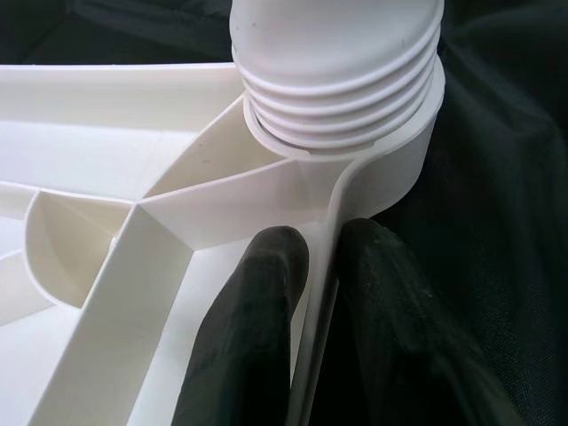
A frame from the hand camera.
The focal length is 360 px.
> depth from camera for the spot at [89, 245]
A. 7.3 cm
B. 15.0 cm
B
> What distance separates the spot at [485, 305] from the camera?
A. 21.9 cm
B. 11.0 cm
B
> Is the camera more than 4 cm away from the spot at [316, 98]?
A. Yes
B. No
A
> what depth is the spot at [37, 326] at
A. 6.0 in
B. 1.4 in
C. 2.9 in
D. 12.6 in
A
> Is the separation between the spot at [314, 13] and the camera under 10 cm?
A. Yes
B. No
A
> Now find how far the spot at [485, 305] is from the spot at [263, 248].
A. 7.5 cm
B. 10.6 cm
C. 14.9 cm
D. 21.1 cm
A
